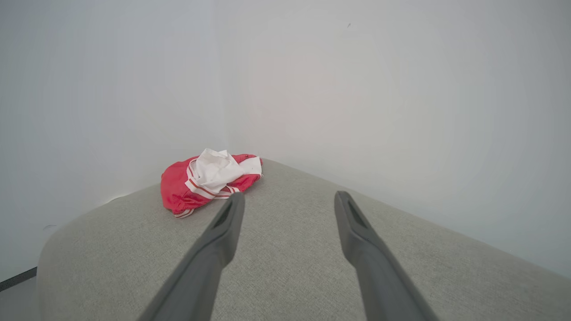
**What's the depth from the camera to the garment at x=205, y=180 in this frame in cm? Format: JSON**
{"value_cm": 40.5}

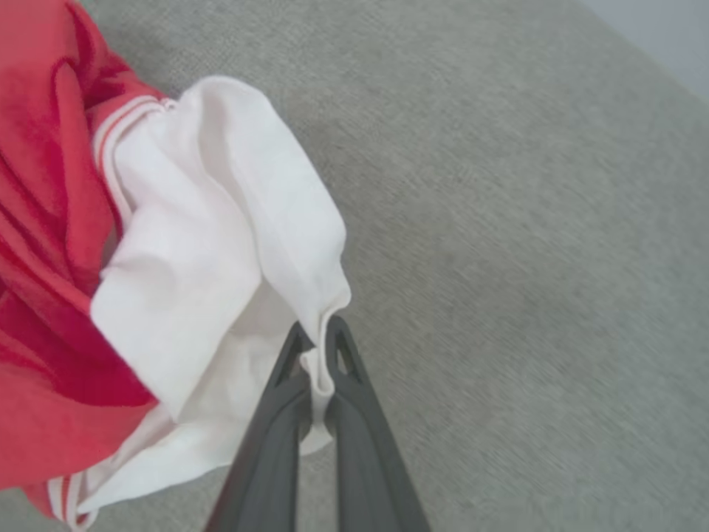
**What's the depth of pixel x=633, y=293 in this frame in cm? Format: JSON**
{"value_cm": 18.9}

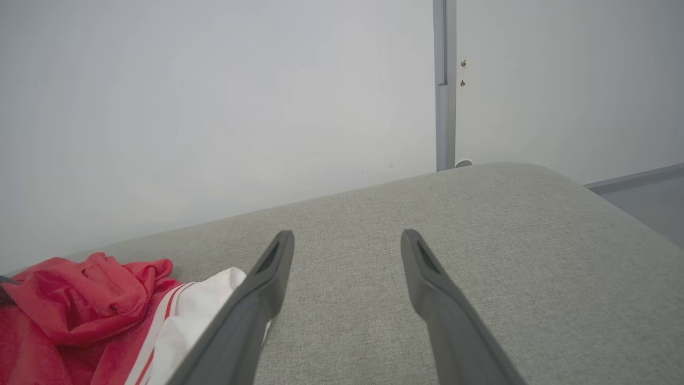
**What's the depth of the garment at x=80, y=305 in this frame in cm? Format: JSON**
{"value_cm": 22.6}

